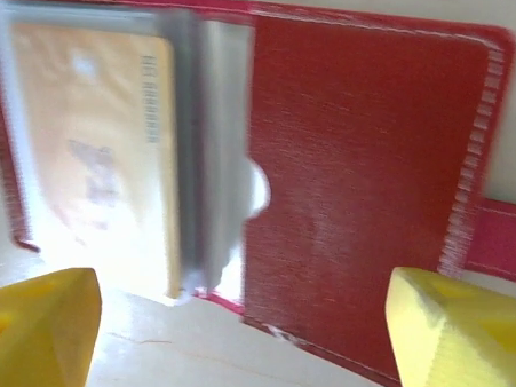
fingertips to the holder located at <366, 187>	0.040 m
fingertips to the card located at <97, 152>	0.067 m
